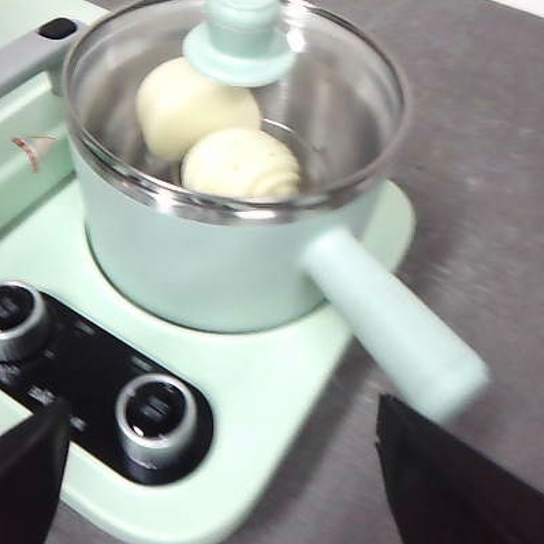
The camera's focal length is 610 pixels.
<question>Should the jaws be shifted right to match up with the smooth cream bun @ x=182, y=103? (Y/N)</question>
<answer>N</answer>
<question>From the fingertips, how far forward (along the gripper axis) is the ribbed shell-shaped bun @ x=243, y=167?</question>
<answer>Still 17.8 cm.</answer>
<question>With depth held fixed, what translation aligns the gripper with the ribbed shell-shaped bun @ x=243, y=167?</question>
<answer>It needs 0.9 cm to the right and 1.3 cm up.</answer>
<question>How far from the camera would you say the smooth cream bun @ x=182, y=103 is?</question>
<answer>30.8 cm or so.</answer>
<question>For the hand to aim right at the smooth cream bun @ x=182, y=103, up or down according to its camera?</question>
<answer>Direction: up.</answer>
